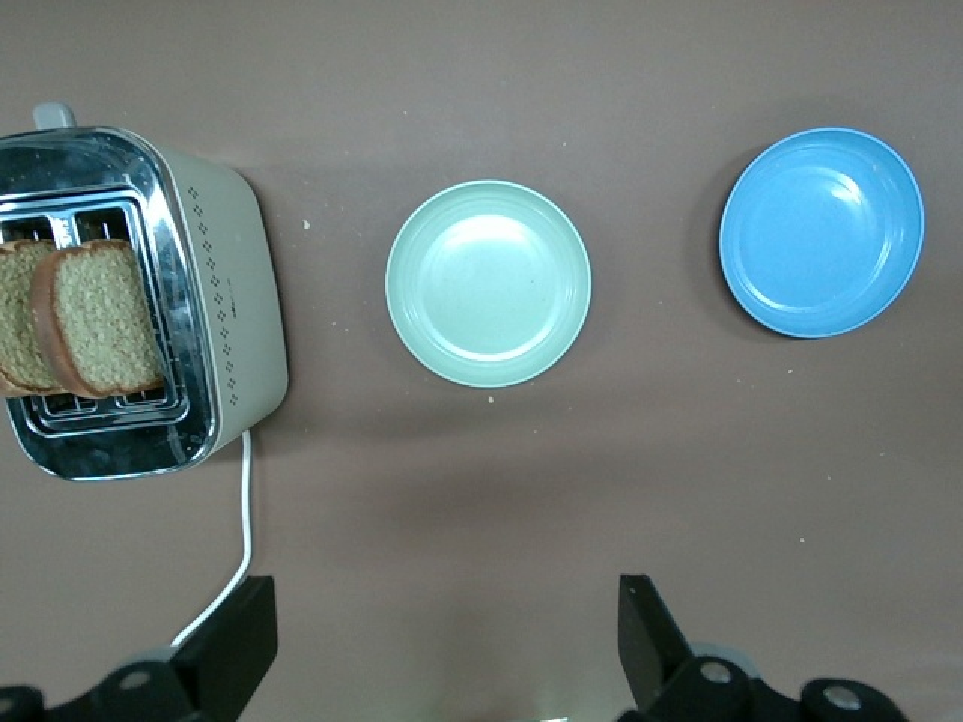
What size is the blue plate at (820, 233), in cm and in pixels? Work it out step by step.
Physical span: about 19.8 cm
Edges: (821, 128), (821, 336)
Span in the image = 336 - 128 = 208 px
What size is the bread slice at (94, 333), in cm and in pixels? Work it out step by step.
Physical span: about 10.0 cm
Edges: (74, 246), (109, 394)
Span in the image = sqrt((109 - 74)^2 + (394 - 246)^2) = 152 px
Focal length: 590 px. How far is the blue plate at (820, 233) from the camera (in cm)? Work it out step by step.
Distance from the camera = focal length * physical span / span in the image = 590 * 19.8 / 208 = 56.2 cm
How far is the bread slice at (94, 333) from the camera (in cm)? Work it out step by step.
Distance from the camera = focal length * physical span / span in the image = 590 * 10.0 / 152 = 38.8 cm
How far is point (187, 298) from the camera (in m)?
0.41
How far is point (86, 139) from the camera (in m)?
0.39
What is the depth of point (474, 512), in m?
0.63
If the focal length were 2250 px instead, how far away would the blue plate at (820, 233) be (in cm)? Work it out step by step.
Distance from the camera = focal length * physical span / span in the image = 2250 * 19.8 / 208 = 214.2 cm
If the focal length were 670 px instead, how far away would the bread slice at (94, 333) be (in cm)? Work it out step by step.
Distance from the camera = focal length * physical span / span in the image = 670 * 10.0 / 152 = 44.1 cm
